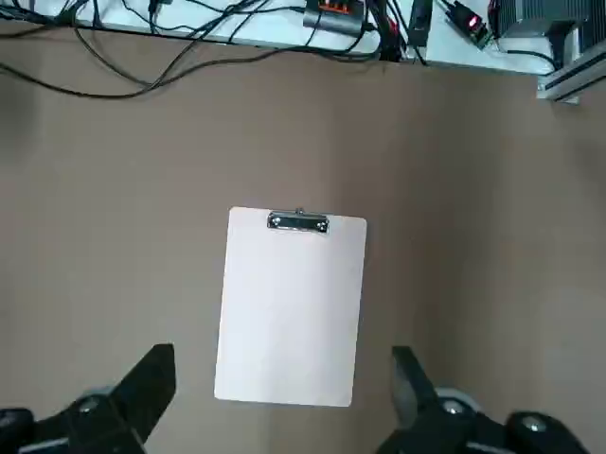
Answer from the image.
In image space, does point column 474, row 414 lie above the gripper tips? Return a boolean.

False

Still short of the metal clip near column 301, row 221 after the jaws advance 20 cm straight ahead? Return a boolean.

True

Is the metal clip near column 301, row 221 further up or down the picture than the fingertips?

Up

